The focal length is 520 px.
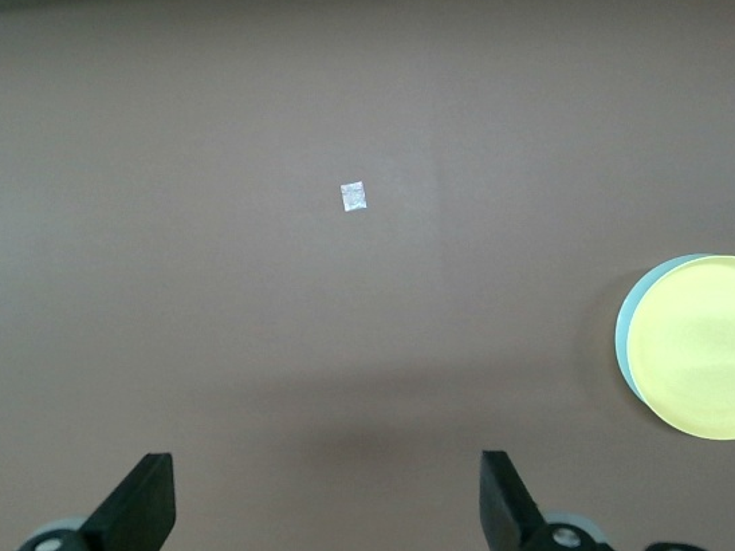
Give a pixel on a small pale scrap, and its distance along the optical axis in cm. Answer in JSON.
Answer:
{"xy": [352, 196], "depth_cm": 56.3}

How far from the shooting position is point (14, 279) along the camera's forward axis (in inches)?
22.95

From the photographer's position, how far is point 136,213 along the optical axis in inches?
22.61

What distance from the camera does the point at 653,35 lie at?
0.543 metres

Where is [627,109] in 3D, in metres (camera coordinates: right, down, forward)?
(0.274, -0.176, 0.547)

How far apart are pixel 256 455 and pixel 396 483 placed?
0.514ft

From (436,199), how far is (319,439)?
0.955 ft

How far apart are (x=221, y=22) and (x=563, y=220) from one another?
43.1 centimetres

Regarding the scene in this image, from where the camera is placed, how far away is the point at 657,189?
548mm

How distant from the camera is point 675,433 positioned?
556 millimetres

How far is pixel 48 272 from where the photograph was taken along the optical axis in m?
0.581

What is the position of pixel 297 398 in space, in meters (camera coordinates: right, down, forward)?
(-0.078, 0.135, 0.572)

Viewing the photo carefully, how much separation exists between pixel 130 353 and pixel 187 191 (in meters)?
0.193

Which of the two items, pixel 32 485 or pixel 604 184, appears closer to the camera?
pixel 604 184

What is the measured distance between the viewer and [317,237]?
0.566 m

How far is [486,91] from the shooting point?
0.553m

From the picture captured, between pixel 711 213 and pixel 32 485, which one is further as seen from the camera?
pixel 32 485
